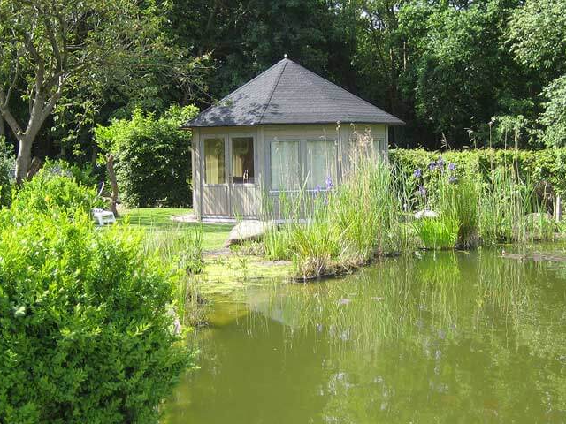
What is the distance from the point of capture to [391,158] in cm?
1603

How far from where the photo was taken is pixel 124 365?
2949mm

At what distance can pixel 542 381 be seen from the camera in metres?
4.41

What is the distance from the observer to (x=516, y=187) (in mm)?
10800

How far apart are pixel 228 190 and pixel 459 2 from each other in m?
12.6

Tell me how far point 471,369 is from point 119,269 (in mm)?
2636

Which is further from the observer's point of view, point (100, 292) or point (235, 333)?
point (235, 333)

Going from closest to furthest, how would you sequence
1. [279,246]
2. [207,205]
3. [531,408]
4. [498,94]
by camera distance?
[531,408], [279,246], [207,205], [498,94]

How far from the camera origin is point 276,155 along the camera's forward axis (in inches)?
564

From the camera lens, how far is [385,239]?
9648 millimetres

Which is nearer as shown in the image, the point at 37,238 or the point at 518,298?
the point at 37,238

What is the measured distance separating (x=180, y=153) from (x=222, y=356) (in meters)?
14.0

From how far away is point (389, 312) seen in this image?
6455mm

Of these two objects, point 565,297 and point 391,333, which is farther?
point 565,297

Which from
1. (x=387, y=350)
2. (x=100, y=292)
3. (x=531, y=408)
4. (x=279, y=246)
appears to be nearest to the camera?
(x=100, y=292)

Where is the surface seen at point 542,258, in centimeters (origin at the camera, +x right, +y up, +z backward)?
(349, -62, -937)

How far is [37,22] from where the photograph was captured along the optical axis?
1335cm

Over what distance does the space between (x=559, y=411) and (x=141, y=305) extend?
2.42 meters

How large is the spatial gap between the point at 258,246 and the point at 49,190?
2982 millimetres

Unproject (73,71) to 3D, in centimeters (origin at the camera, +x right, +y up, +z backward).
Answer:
(-428, 289, -1431)

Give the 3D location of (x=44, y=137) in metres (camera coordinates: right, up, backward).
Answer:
(-9.50, 2.98, -27.88)

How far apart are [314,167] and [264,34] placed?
10.4 m

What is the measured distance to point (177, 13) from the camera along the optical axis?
24.1 m
